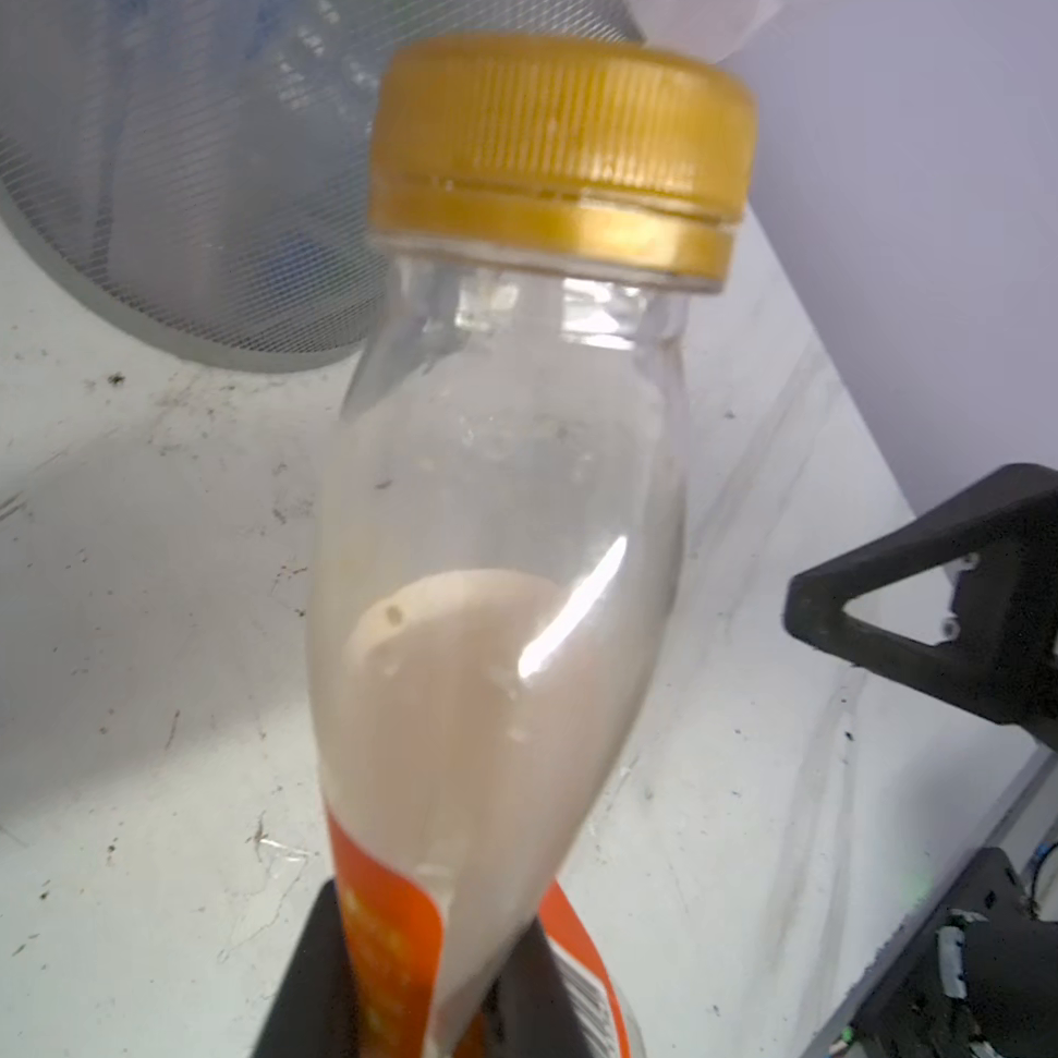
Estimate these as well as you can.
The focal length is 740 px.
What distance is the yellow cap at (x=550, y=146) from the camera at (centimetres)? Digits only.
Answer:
6.3
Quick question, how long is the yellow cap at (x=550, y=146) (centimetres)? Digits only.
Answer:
3.6
